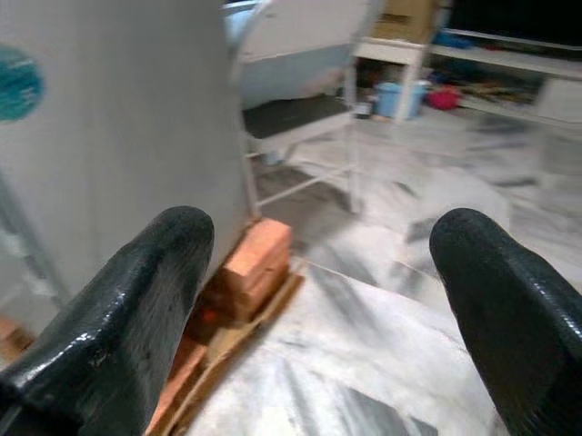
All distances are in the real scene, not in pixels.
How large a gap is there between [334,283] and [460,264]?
39.67 inches

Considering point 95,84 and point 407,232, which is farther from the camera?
point 407,232

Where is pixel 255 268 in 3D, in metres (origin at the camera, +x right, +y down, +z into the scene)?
(-0.083, 0.129, 0.874)

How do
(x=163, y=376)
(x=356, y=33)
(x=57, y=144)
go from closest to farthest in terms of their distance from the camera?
(x=163, y=376), (x=57, y=144), (x=356, y=33)

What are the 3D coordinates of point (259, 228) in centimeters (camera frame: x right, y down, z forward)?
(-8.2, 3.8, 96.4)

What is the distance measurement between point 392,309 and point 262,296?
36.6 cm

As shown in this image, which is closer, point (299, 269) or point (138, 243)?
point (138, 243)

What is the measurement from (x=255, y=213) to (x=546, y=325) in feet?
3.17

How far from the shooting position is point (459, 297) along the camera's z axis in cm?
9.0

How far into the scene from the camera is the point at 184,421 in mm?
764

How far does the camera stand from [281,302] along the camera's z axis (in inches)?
38.82

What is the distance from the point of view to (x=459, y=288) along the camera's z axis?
90 millimetres

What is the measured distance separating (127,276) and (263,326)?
93.1cm

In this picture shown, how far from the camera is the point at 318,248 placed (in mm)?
1183

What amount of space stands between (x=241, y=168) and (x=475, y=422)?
30.16 inches

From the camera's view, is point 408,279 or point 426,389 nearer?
point 426,389

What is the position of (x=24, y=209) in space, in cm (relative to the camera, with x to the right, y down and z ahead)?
(-29.0, -0.5, 39.8)

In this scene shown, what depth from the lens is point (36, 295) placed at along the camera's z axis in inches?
19.68

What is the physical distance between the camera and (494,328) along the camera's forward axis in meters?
0.08

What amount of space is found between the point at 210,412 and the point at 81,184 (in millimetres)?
588

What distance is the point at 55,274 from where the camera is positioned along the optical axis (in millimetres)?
454

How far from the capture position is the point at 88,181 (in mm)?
458

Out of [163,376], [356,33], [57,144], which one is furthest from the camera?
[356,33]
